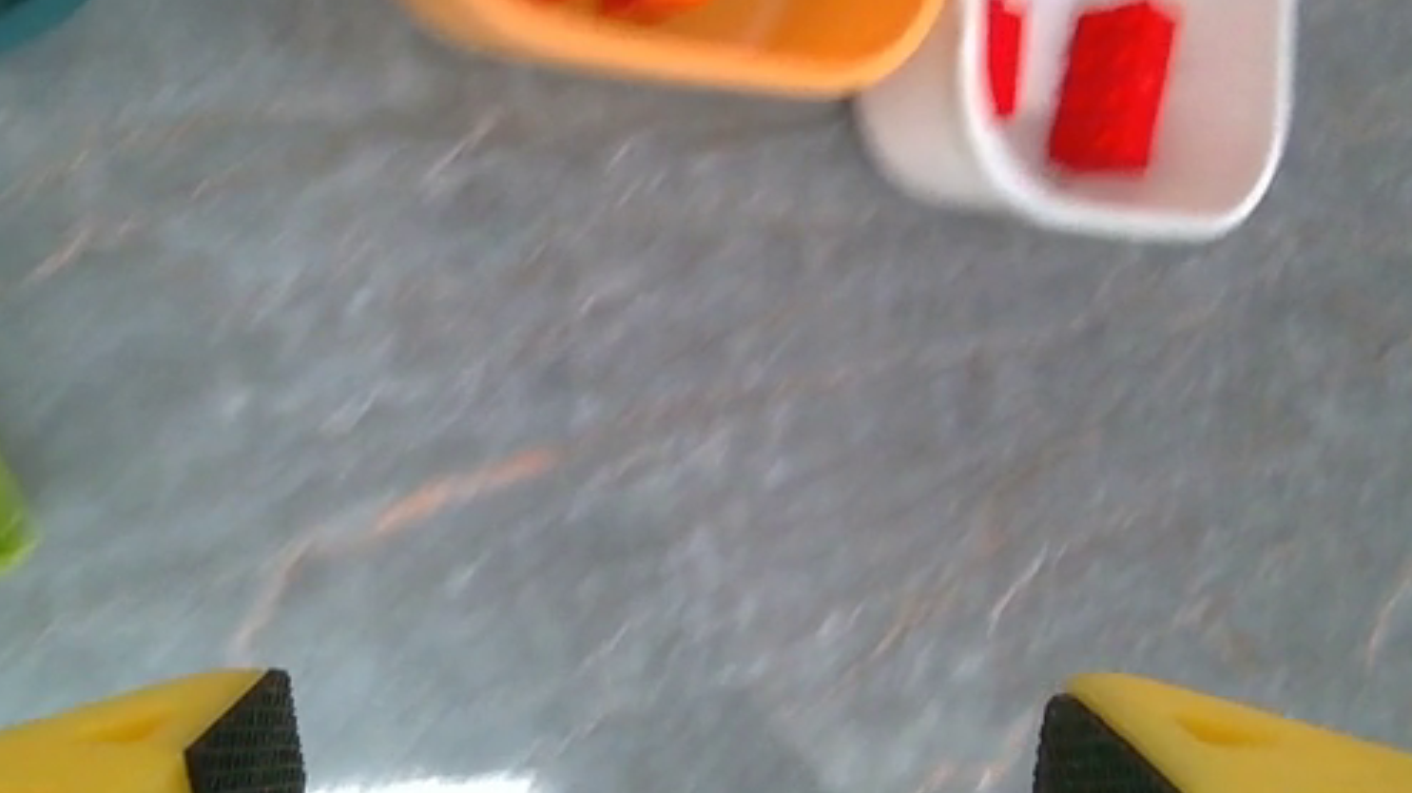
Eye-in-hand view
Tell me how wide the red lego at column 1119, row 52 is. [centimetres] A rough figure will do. roughly 3 cm
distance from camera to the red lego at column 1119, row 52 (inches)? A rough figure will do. roughly 16 in
